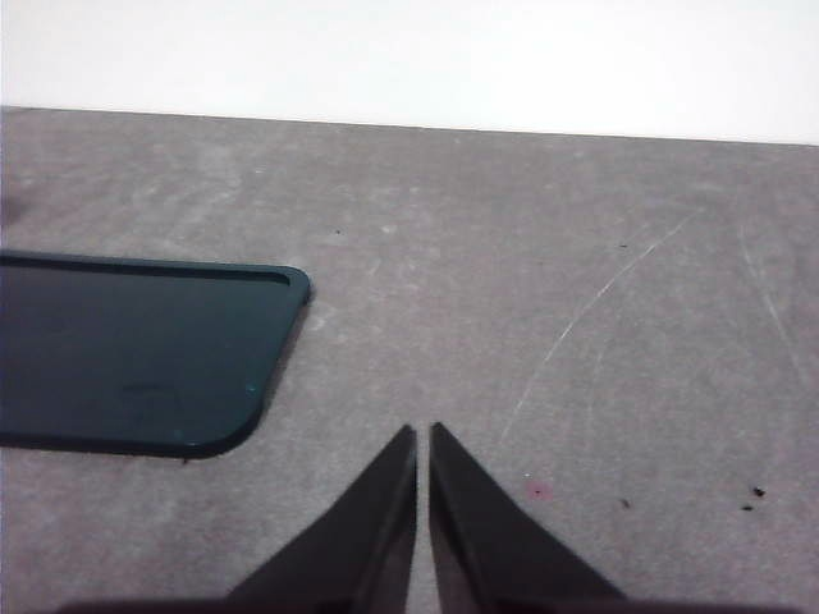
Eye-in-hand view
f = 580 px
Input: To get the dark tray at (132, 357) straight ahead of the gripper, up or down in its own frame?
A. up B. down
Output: B
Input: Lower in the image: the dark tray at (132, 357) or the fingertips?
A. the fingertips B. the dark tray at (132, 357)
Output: A
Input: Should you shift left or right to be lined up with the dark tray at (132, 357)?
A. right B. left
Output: B
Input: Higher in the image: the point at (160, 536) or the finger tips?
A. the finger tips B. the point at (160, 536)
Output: A
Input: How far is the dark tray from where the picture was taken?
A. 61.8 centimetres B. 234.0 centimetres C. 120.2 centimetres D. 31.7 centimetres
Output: D
